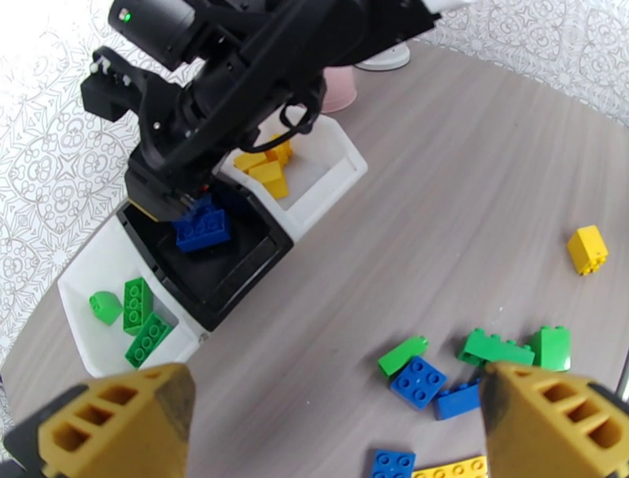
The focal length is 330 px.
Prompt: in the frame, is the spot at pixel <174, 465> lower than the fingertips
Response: Yes.

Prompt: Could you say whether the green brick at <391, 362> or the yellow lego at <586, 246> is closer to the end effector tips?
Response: The green brick is nearer.

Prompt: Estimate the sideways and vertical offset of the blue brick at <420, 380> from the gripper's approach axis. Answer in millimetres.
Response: In the gripper frame, pointing the fingers straight at the blue brick at <420, 380> calls for a shift of 65mm to the right and 117mm down.

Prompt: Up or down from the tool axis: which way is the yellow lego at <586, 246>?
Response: The gripper should go down.

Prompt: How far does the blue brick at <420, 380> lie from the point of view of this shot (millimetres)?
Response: Looks like 219mm.

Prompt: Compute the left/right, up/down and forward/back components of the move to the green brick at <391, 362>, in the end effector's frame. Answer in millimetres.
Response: You'd move 46mm to the right, 120mm down and 107mm forward.

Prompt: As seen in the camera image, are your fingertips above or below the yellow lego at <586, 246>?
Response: In the camera image, the fingertips are below the yellow lego at <586, 246>.

